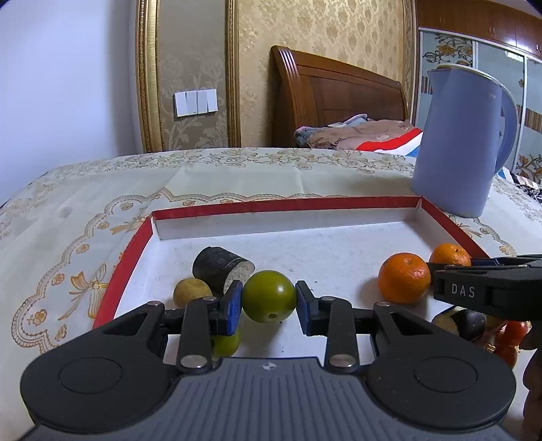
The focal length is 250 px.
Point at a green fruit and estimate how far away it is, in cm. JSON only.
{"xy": [268, 293], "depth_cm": 13.7}
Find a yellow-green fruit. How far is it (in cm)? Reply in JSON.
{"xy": [190, 288], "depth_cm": 16.5}
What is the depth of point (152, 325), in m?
0.075
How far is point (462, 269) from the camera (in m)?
0.130
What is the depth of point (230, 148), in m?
0.558
